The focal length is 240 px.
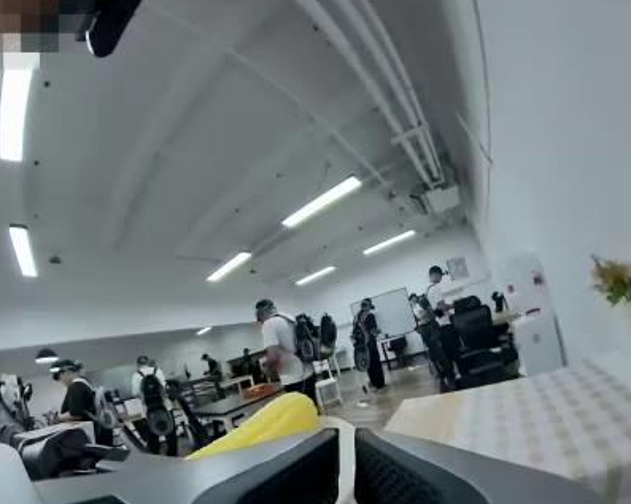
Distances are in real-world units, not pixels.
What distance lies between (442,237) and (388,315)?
4.758 feet

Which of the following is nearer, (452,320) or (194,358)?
(452,320)

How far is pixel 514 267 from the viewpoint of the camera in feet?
3.697

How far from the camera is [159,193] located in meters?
2.271

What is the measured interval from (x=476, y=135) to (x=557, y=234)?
932mm

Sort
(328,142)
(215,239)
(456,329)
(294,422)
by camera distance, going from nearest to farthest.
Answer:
(294,422) < (456,329) < (328,142) < (215,239)

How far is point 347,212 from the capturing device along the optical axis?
122.05 inches

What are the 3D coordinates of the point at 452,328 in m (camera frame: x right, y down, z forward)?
(1.270, 0.676, 1.927)

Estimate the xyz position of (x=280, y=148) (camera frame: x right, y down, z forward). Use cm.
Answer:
(-32.6, -94.3, 220.3)

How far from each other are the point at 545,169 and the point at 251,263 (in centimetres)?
369.1

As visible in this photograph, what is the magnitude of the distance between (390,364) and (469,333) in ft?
6.307

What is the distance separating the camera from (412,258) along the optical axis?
3451mm

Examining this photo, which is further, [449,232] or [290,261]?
[290,261]

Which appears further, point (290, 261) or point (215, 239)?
point (290, 261)

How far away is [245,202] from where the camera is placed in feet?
8.894

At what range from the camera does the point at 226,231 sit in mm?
3048

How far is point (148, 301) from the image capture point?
3.156 meters

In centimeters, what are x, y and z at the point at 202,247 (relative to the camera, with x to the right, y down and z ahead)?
(-151.2, -9.9, 318.5)

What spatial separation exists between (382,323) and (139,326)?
3.366 m

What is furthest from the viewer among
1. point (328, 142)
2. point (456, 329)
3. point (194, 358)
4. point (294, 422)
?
point (194, 358)

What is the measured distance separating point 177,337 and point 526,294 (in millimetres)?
4775

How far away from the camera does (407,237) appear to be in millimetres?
3427

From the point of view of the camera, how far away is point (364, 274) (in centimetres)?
371.9
